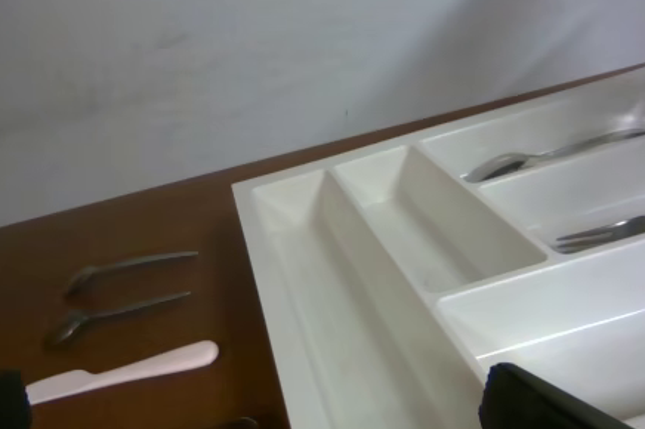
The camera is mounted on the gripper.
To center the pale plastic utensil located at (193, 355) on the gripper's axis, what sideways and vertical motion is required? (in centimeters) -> 4.7 centimetres to the left / 16.5 centimetres down
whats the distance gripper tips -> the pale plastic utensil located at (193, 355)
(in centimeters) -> 26.0 centimetres
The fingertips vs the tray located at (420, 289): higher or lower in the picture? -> lower
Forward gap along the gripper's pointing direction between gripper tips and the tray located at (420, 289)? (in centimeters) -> 16.5 centimetres
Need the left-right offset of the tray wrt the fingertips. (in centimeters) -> 9.5 centimetres to the right
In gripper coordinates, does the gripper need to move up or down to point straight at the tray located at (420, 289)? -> down
